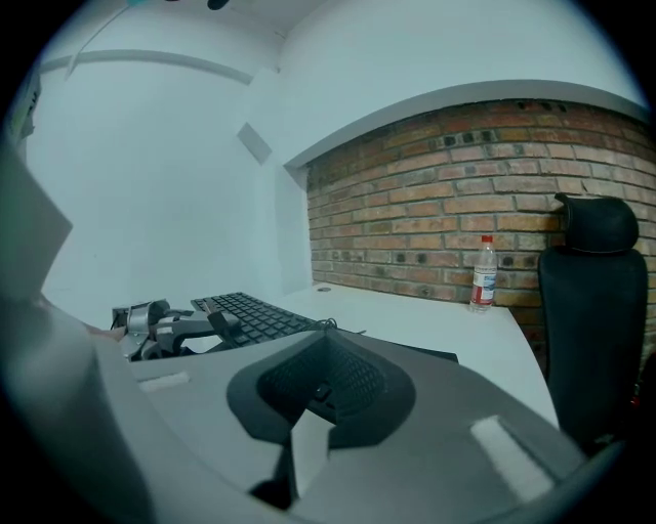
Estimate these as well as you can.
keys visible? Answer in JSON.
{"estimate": true}
